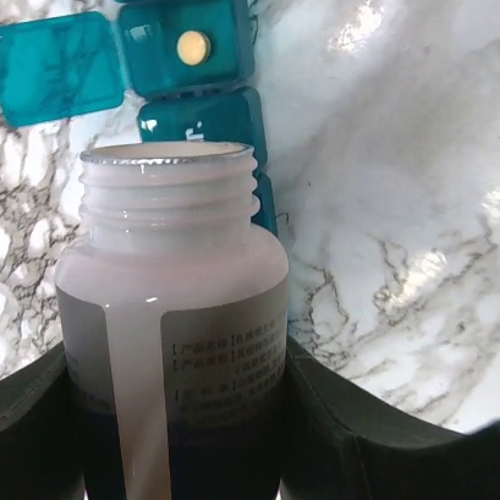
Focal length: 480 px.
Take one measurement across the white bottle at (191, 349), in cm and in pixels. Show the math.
Actual span ≈ 4.5 cm
Endpoints: (66, 349), (284, 349)
Span in pixels = 284 − 66 = 218 px
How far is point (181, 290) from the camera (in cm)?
8.3
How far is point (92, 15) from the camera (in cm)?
14.4
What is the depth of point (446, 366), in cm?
18.2
